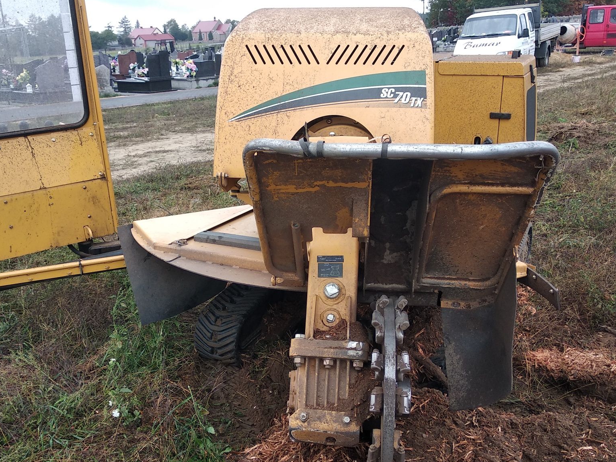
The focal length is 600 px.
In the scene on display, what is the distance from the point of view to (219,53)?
30.7 m

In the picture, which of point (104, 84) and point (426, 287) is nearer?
point (426, 287)

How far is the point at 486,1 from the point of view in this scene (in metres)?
47.5

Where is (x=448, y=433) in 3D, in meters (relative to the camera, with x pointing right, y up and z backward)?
(0.70, -1.01, -3.01)

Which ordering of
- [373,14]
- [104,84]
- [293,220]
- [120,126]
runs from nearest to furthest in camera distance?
[293,220] < [373,14] < [120,126] < [104,84]

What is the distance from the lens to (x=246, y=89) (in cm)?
311

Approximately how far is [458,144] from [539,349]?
236 cm

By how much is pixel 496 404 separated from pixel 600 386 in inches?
26.8

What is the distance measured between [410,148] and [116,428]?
2.20 meters

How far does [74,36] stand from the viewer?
162 inches

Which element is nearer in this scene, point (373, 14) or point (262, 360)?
point (373, 14)

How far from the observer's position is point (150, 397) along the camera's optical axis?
3410 millimetres

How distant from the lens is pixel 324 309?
8.63ft

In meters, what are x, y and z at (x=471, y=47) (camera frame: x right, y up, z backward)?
(4.52, 5.09, -17.07)

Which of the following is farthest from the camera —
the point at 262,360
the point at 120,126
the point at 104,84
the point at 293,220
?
the point at 104,84

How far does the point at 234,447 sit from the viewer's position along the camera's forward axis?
3.08 metres

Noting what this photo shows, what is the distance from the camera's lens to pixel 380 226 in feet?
9.23

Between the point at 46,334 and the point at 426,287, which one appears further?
the point at 46,334

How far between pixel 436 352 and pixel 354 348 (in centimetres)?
155

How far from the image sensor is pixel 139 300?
3.83m

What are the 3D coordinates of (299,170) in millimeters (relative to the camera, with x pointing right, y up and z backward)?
(-35, 248, -2485)

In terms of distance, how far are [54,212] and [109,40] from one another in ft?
249

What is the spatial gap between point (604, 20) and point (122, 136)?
2171cm
